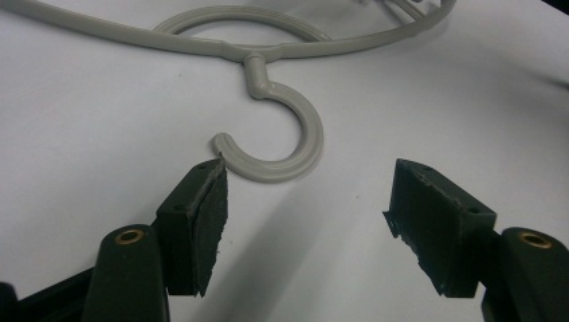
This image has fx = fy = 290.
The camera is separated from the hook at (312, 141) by 17.7 cm.
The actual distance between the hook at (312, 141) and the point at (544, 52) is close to 29.6 cm.
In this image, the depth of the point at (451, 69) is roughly 24.9 cm.
